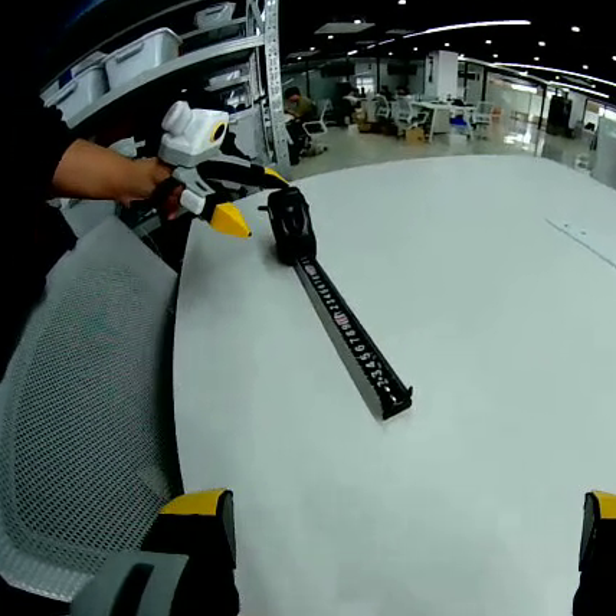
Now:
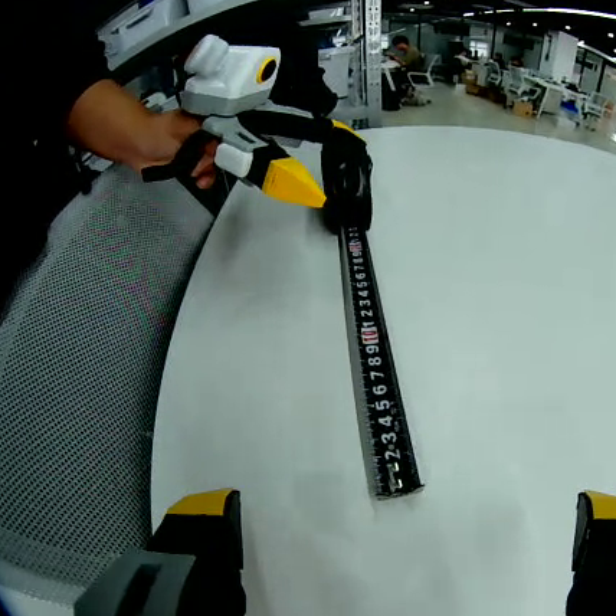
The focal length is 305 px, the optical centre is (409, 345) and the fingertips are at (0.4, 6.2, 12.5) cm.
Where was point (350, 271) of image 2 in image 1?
[314, 287]
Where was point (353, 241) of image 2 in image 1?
[307, 266]
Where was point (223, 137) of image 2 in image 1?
[186, 184]
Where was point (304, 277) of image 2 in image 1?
[273, 300]
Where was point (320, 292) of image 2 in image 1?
[291, 312]
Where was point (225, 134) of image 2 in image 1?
[187, 182]
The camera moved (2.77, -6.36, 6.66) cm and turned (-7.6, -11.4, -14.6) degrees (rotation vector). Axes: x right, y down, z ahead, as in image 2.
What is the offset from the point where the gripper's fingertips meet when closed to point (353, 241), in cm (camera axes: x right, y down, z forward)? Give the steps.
Match in image 1: (307, 266)
Lens distortion: too large to triangulate
Estimated depth: about 25.1 cm
Right of the camera: about -4.9 cm
Down from the camera: about -9.1 cm
From the fingertips = (right, down, depth) - fingertips = (-4.9, -9.1, 25.1) - (0.4, 6.2, 12.5) = (-5.3, -15.3, 12.6) cm
Between the fingers? no
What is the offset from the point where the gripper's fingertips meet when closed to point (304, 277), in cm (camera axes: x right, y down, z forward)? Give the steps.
Match in image 1: (273, 300)
Lens distortion: too large to triangulate
Estimated depth: about 23.8 cm
Right of the camera: about -8.7 cm
Down from the camera: about -5.7 cm
From the fingertips = (right, down, depth) - fingertips = (-8.7, -5.7, 23.8) - (0.4, 6.2, 12.5) = (-9.1, -11.9, 11.3) cm
Between the fingers? no
